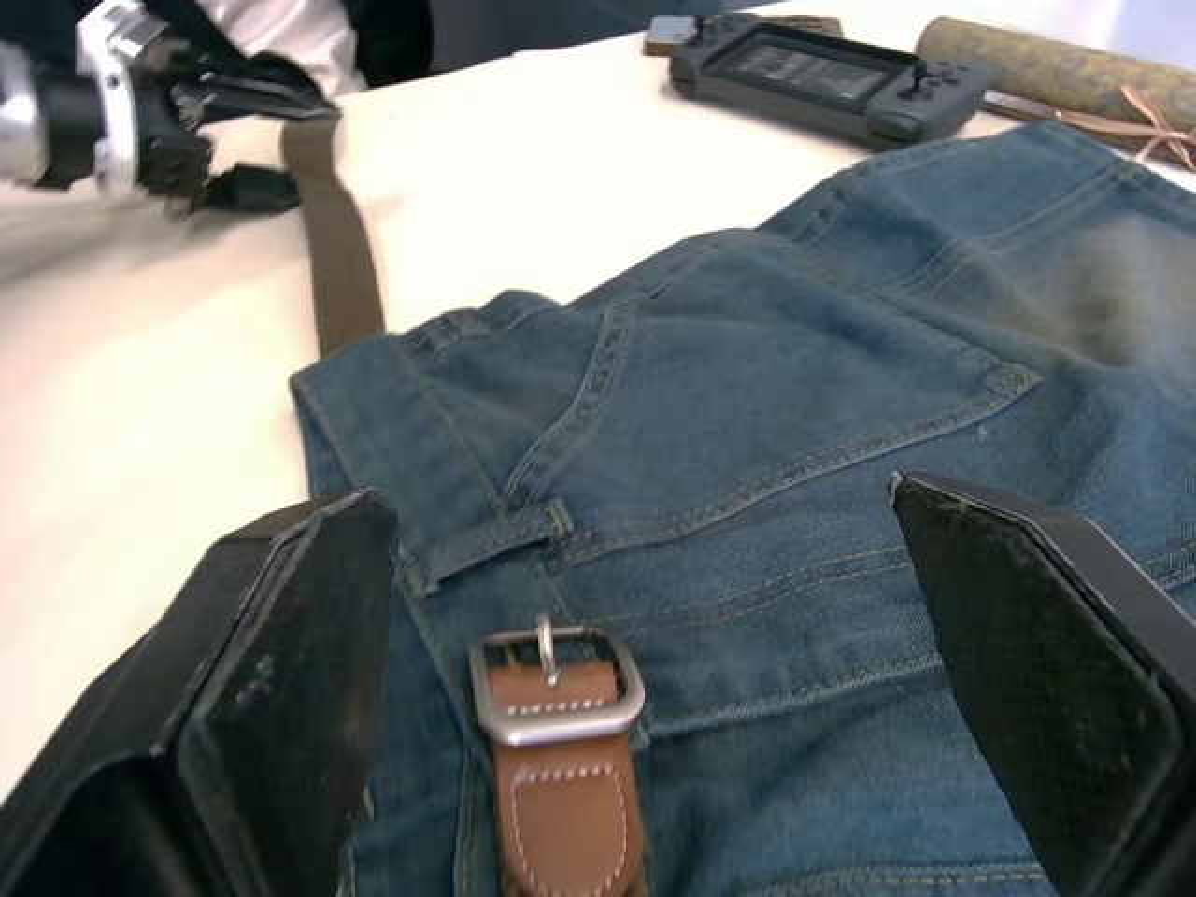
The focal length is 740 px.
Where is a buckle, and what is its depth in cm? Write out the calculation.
Location: (512, 729)
Edges: (473, 689), (636, 667)
Span in the image = sqrt((636 - 473)^2 + (689 - 667)^2) = 164 px
Real span ≈ 4.1 cm
Distance = focal length * real span / span in the image = 740 * 4.1 / 164 = 18.5 cm
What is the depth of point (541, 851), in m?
0.158
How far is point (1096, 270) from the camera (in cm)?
32.5
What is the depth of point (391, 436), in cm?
26.7
